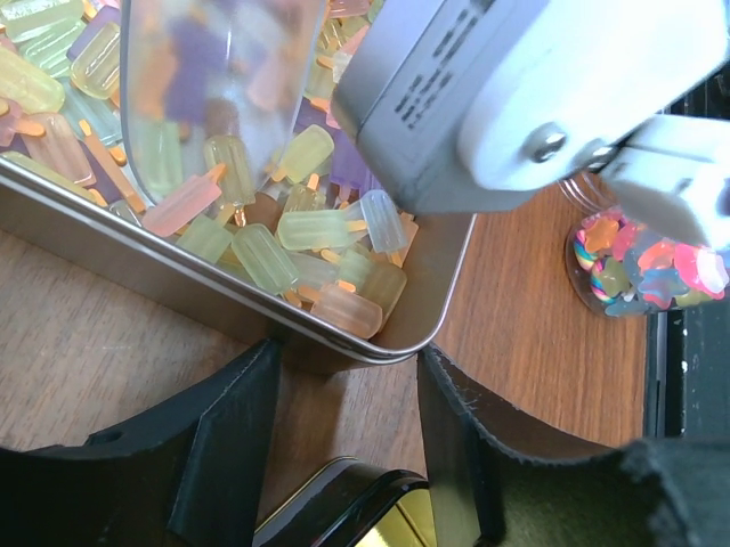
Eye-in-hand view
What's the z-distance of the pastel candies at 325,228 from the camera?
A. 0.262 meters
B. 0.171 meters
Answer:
B
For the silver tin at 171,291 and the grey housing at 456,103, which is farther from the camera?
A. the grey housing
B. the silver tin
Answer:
B
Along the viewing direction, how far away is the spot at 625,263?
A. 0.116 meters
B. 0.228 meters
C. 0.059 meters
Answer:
B
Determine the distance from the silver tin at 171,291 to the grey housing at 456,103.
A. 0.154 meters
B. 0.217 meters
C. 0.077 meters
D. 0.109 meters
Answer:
D
